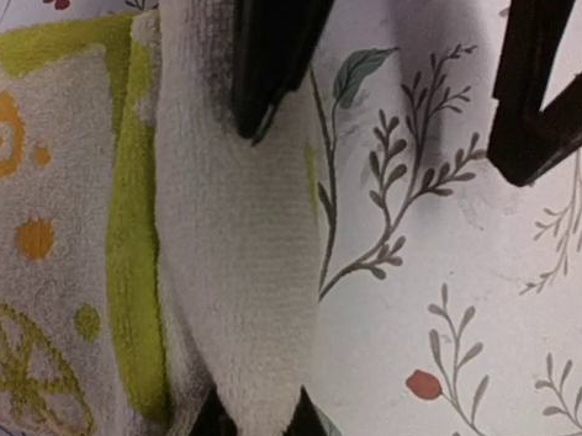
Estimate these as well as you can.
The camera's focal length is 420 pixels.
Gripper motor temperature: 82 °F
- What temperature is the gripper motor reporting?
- The gripper motor is reporting 82 °F.
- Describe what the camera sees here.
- A soft, fluffy cloth with a coloured border and orange spots lies on the left, with a pale folded length of fabric running down the middle. Underneath is a light surface printed with leafy sprigs. Dark gripper parts show at the top and bottom edges.
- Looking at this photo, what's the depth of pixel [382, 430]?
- 10.7 centimeters.
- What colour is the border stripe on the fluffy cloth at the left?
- The border stripe is yellow-green.
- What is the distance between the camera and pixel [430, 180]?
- 11.4 centimeters.
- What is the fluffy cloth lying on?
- A light surface with a leaf print
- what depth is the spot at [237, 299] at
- 7.7 centimeters.
